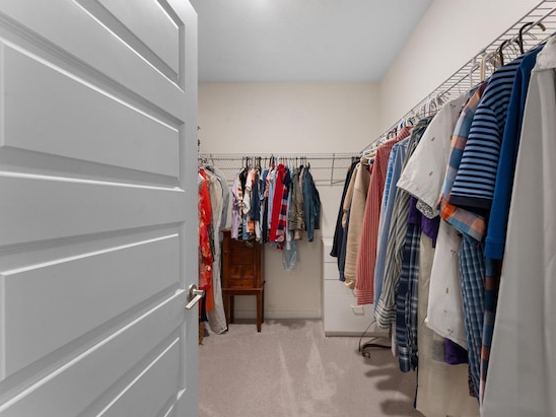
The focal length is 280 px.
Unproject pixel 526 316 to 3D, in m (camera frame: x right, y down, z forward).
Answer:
(0.51, 0.22, 0.55)

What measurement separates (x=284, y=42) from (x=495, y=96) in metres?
2.01

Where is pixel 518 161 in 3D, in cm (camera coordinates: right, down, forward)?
(51, -10, 57)

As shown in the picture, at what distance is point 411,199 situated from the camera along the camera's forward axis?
1.01 metres

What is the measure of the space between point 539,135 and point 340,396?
176cm

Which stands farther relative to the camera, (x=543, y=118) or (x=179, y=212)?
(x=179, y=212)

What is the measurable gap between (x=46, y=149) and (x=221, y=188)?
86.6 inches

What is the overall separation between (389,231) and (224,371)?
64.3 inches

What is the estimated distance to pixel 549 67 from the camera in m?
0.55

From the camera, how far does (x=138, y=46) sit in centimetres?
74

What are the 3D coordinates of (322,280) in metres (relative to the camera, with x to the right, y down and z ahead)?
(0.46, 0.74, 2.89)

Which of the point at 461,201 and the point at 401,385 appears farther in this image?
the point at 401,385

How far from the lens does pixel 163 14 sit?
33.8 inches

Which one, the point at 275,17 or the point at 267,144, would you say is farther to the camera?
the point at 267,144

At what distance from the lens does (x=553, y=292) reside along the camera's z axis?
1.70 feet

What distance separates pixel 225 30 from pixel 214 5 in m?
0.27

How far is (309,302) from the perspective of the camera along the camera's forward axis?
3021mm

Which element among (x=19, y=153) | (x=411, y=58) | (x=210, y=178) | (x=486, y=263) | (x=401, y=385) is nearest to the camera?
(x=19, y=153)

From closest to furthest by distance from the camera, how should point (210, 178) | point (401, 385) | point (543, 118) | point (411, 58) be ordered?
point (543, 118) < point (401, 385) < point (411, 58) < point (210, 178)

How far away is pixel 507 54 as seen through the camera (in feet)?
3.36

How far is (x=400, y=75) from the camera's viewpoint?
239cm

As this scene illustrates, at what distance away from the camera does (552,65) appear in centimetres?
55

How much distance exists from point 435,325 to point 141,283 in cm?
84
